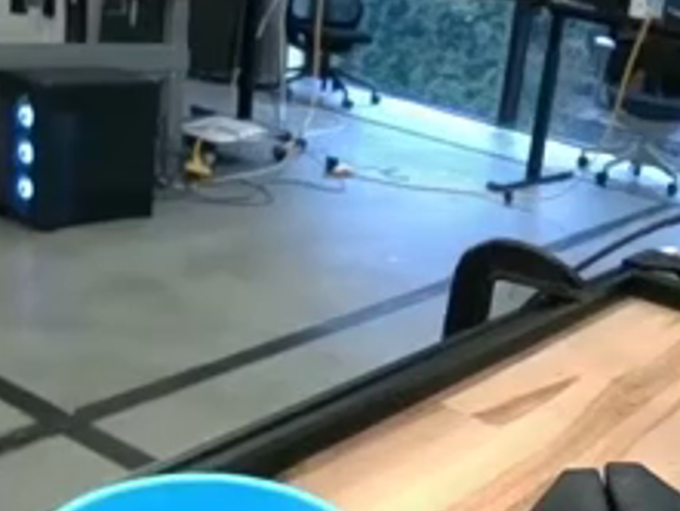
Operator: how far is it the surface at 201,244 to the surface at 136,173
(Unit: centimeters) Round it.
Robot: 40 cm.
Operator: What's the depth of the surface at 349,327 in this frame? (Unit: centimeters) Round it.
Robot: 298 cm.
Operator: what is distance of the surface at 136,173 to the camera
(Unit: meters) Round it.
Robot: 3.75 m.
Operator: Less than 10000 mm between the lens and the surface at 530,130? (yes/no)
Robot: Yes.
